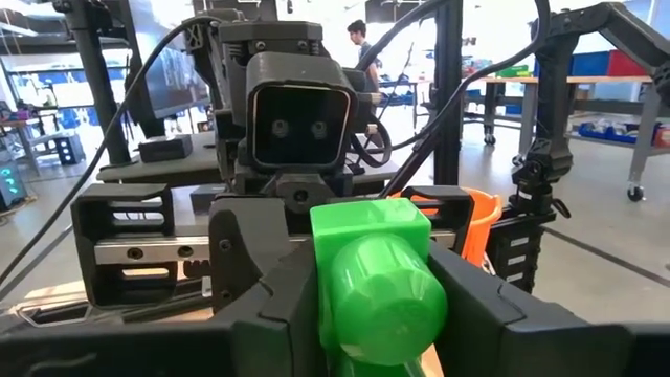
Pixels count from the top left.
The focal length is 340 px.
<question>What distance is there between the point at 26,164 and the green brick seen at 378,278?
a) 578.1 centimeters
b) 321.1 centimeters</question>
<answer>a) 578.1 centimeters</answer>
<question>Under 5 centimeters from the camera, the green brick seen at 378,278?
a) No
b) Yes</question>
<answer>a) No</answer>
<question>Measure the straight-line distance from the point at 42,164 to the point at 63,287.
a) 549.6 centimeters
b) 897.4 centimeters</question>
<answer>a) 549.6 centimeters</answer>
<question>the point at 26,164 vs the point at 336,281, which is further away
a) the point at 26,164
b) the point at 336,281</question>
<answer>a) the point at 26,164</answer>
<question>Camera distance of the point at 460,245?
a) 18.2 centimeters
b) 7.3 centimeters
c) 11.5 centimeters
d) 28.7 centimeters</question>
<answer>a) 18.2 centimeters</answer>
